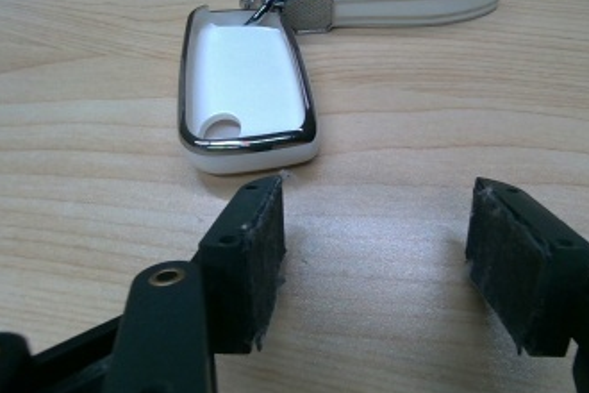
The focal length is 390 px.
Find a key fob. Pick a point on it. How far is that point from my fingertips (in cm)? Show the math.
Where the fingertips would meet: pixel (376, 217), depth ≈ 11.2 cm
Key fob: pixel (247, 125), depth ≈ 11.5 cm
Forward = object depth - fingertip depth = 11.5 - 11.2 = 0.3 cm
Right of the fingertips ≈ -3.8 cm
Down from the fingertips ≈ -2.7 cm
Distance = sqrt(forward^2 + right^2 + down^2) = sqrt(0.3^2 + (-3.8)^2 + (-2.7)^2) = 4.7 cm
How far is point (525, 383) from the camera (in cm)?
9.3
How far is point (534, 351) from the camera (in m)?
0.071
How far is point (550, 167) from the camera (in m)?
0.124
